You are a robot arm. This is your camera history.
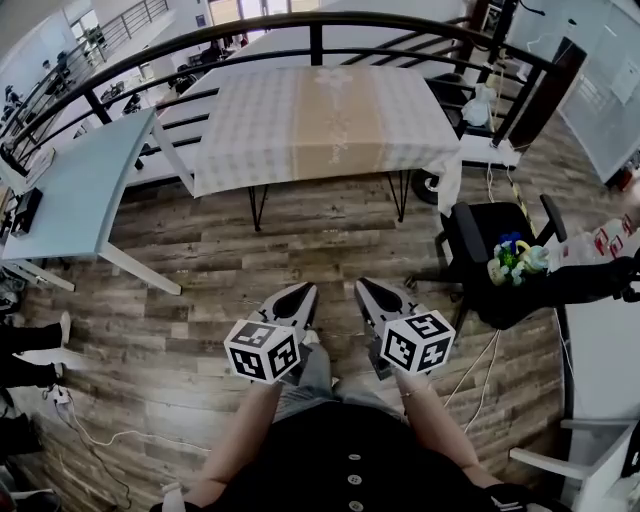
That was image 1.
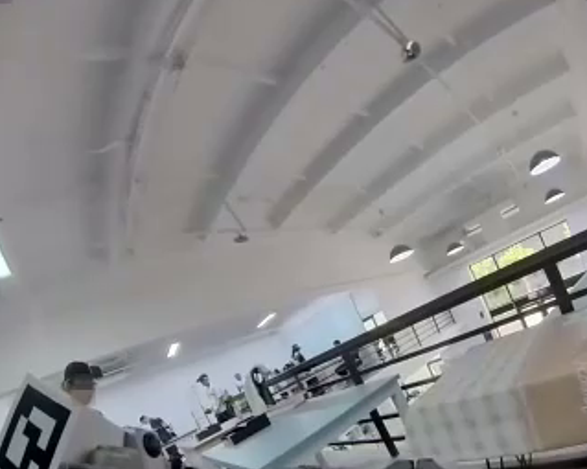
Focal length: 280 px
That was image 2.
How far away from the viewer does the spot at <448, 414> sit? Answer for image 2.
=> 21.2 inches
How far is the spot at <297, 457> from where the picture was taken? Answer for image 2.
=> 32.5 inches
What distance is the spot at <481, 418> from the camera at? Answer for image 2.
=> 18.1 inches
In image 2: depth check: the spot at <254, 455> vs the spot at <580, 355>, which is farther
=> The spot at <254, 455>
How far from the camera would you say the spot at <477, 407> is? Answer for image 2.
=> 18.6 inches
